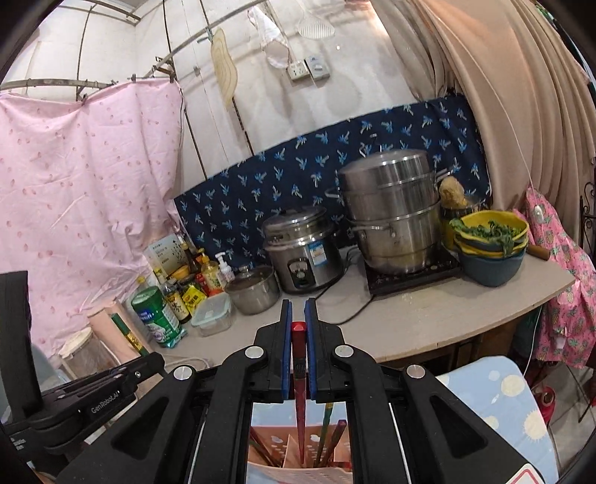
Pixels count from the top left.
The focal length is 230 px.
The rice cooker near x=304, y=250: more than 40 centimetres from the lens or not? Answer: Yes
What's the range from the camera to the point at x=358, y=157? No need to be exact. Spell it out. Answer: Eighty-four centimetres
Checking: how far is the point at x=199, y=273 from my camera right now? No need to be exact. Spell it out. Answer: Ninety-seven centimetres
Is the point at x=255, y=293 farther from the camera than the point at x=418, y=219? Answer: Yes
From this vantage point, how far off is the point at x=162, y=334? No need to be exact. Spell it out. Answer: Sixty-seven centimetres
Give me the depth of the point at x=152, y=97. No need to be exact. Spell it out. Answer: Seventy-eight centimetres
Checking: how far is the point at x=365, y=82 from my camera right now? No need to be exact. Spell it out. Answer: Eighty-one centimetres
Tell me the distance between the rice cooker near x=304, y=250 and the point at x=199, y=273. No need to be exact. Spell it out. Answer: Fifty-four centimetres
